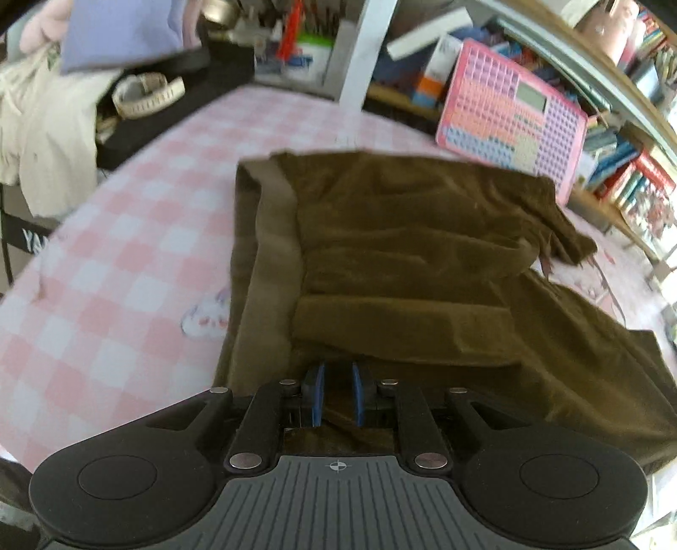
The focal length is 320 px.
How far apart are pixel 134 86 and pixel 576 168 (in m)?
0.755

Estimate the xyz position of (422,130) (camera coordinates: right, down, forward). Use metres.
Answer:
(0.149, -0.294, 0.508)

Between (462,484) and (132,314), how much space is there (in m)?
0.193

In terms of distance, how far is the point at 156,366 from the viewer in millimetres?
152

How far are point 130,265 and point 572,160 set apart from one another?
70.3 centimetres

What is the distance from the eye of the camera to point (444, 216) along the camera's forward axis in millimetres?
261

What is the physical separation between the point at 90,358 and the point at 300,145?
0.304 meters

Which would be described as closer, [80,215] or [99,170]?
[80,215]

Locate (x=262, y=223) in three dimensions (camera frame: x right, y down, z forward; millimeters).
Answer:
(-52, -47, 206)

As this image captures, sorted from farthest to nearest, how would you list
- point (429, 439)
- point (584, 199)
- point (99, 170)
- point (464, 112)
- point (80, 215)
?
point (584, 199) → point (464, 112) → point (99, 170) → point (80, 215) → point (429, 439)

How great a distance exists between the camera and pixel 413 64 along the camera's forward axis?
1.448ft

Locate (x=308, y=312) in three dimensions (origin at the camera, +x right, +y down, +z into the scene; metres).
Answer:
(-0.018, 0.011, 0.178)

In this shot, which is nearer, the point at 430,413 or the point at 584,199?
the point at 430,413

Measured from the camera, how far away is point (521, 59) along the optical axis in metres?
0.396

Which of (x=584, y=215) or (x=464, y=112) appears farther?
(x=584, y=215)

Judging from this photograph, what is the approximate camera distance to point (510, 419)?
2.80 inches

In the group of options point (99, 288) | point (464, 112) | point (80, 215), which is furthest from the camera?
point (464, 112)

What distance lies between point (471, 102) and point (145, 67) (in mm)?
502

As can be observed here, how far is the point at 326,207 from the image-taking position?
24.2cm

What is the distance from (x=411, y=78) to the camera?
0.468 m

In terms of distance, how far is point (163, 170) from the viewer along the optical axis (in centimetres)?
25.4

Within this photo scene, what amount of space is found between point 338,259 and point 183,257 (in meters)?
0.109

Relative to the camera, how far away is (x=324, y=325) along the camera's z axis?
0.571ft
